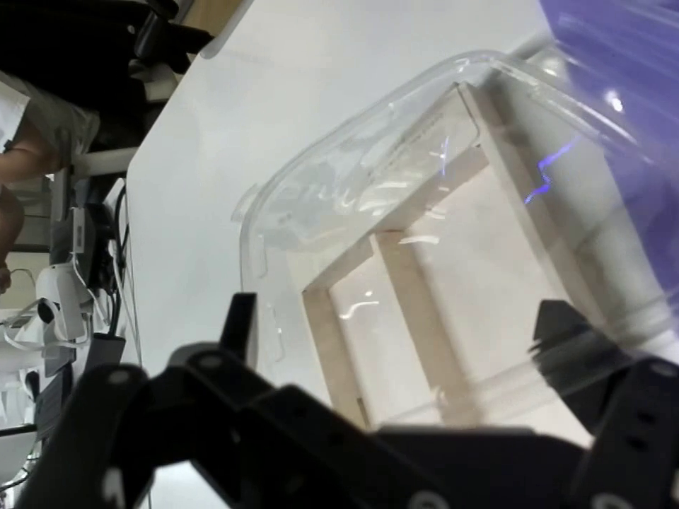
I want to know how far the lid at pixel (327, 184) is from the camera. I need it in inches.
15.5 in
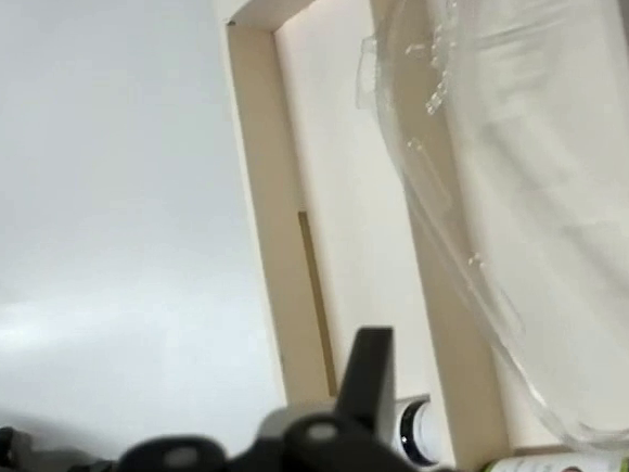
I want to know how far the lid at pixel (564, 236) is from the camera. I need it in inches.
9.6 in
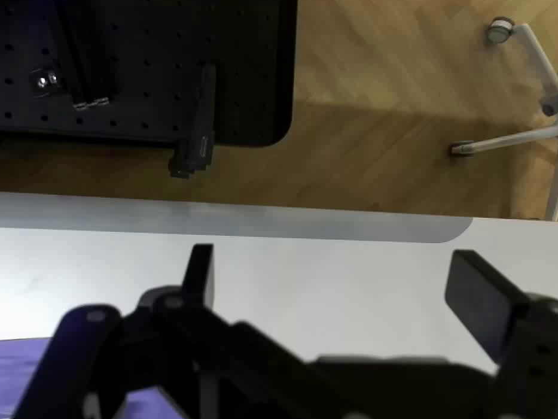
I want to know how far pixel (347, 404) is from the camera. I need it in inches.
2.9 in
